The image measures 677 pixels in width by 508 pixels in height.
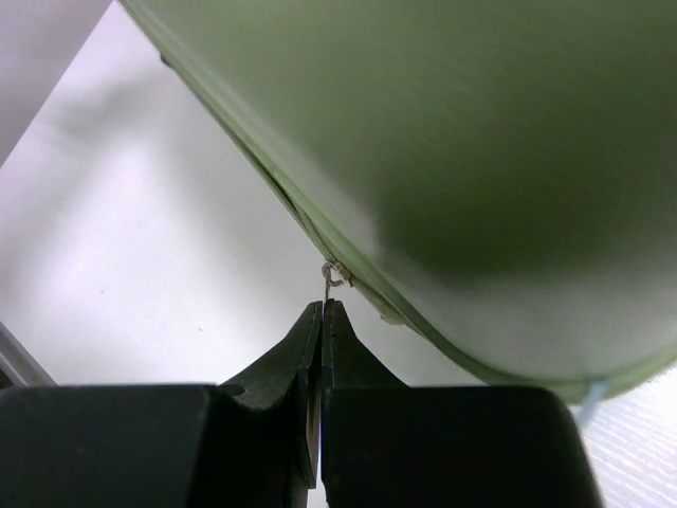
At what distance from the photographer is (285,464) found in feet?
0.180

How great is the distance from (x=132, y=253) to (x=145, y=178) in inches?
3.28

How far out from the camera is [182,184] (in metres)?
0.400

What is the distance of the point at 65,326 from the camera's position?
0.401 metres

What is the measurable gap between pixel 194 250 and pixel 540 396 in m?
0.361

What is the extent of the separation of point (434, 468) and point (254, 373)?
0.205 feet

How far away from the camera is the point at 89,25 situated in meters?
0.561

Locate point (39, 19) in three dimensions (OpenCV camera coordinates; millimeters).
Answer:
(-374, -295, 514)

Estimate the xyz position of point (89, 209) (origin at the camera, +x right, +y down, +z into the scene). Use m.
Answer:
(-0.273, -0.052, 0.450)

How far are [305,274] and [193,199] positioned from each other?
0.150 metres

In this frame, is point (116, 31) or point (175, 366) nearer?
point (175, 366)

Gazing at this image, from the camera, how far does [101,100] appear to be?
51.9 cm

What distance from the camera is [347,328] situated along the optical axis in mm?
116

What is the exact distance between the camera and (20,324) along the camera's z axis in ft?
1.414

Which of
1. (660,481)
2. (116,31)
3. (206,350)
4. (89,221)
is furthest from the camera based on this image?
(116,31)

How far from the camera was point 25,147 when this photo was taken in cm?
56.1

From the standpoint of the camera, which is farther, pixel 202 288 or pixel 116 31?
pixel 116 31
